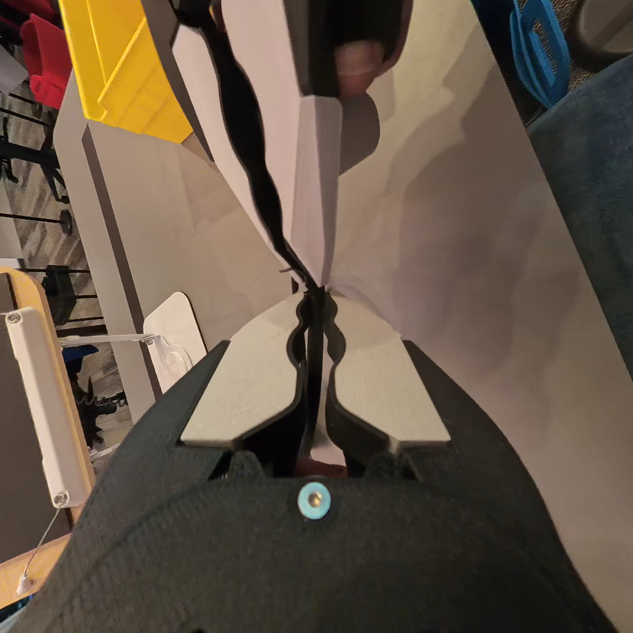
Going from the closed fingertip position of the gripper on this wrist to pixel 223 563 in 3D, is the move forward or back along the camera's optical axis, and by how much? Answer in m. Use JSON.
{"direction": "back", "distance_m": 0.101}

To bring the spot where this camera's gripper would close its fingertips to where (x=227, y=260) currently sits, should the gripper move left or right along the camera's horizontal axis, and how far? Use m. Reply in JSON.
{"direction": "left", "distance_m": 0.116}

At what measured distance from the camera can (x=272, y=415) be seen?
6.8 cm

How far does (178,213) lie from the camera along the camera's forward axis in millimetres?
394

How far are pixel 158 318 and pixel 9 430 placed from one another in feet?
0.733

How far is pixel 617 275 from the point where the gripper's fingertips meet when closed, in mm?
208

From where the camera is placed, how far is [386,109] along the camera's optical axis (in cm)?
21.7

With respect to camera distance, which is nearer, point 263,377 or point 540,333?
point 263,377

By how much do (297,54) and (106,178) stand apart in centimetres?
61.8

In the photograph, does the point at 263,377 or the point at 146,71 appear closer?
the point at 263,377

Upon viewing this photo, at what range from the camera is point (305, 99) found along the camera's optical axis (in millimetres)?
73

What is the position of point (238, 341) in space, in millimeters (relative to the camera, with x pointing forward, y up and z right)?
(94, -9, -28)

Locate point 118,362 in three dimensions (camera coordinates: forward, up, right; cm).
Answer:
(58.6, -10.1, -43.6)

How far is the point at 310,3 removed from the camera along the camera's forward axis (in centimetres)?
6.2

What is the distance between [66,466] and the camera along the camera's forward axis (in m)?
0.266

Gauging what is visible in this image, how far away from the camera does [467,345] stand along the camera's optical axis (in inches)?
8.14

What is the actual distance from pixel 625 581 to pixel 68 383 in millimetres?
503

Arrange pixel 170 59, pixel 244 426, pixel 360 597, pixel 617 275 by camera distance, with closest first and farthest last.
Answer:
1. pixel 360 597
2. pixel 244 426
3. pixel 170 59
4. pixel 617 275

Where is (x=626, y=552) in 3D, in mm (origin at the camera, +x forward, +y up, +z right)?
(171, -152, 200)

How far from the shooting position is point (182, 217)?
38.9 cm

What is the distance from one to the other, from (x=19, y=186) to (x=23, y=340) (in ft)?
16.120

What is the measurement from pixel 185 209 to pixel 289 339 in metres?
0.376

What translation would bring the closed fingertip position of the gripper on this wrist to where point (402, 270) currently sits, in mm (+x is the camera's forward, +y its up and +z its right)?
(84, 29, 73)

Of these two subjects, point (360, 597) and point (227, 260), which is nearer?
point (360, 597)

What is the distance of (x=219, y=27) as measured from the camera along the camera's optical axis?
10.0 cm

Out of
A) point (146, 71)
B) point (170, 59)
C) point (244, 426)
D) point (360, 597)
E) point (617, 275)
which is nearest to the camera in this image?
point (360, 597)

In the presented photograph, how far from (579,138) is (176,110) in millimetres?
388
